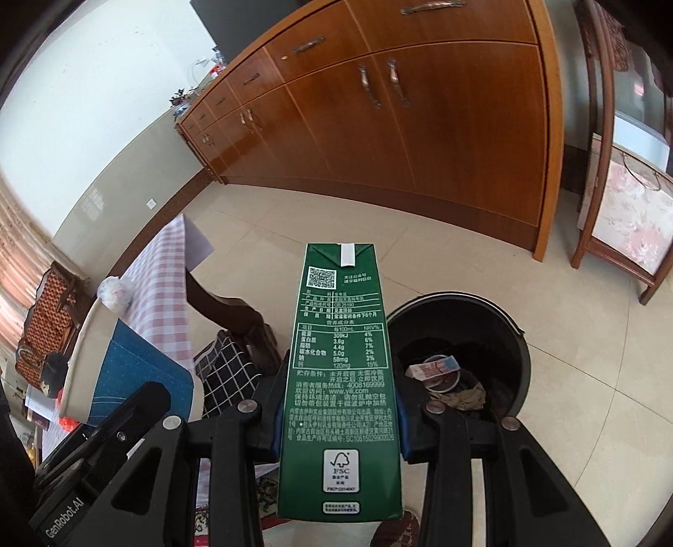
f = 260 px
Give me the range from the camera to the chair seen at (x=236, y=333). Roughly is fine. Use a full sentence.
Measured from the camera, the chair seen at (x=236, y=333) is 67 cm away.
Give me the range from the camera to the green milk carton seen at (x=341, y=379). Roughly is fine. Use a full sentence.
Measured from the camera, the green milk carton seen at (x=341, y=379) is 8 cm away.
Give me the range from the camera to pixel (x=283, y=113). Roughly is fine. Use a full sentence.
Measured from the camera, pixel (x=283, y=113) is 80 cm away.
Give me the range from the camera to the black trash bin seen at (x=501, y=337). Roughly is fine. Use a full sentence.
Measured from the camera, the black trash bin seen at (x=501, y=337) is 33 cm away.
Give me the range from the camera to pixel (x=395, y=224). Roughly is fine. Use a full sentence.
Measured from the camera, pixel (x=395, y=224) is 86 cm away.
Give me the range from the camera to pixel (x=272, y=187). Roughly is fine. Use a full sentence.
Measured from the camera, pixel (x=272, y=187) is 145 cm away.
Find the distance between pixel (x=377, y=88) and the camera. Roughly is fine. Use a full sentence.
The distance between the lens and pixel (x=377, y=88) is 50 cm.
